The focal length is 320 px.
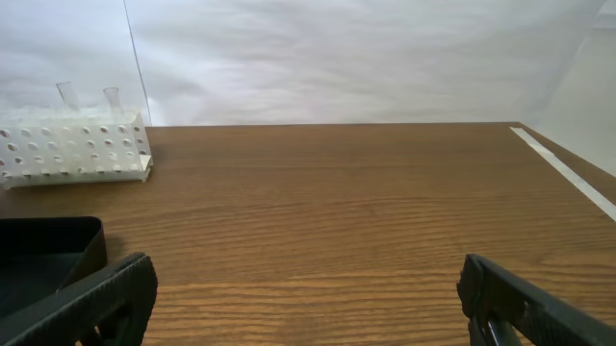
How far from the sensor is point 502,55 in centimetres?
59.9

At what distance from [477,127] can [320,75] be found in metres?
0.35

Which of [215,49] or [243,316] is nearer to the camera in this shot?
[243,316]

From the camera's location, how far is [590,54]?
580mm

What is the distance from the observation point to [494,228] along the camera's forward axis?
1.260 feet

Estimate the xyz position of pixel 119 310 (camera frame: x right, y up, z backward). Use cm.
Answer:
(-4.9, -3.5, -8.1)

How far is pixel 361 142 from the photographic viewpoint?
0.57m

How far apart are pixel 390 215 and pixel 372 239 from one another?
0.179 ft

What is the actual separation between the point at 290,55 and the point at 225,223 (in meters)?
0.34

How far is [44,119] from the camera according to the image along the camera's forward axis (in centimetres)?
39.1

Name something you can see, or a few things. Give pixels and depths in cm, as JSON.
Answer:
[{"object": "white rack", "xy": [73, 145], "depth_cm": 40.1}, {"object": "white strip", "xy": [565, 170], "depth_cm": 51.5}]

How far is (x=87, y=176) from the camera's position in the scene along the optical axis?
1.399 ft

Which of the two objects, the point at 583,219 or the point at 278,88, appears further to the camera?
the point at 278,88

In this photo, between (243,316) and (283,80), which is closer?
(243,316)

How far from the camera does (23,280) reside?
0.29 m

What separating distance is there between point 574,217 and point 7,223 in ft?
2.13

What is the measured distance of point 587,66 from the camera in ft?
1.91

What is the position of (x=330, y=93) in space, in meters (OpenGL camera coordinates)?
(0.043, 0.159, -0.608)
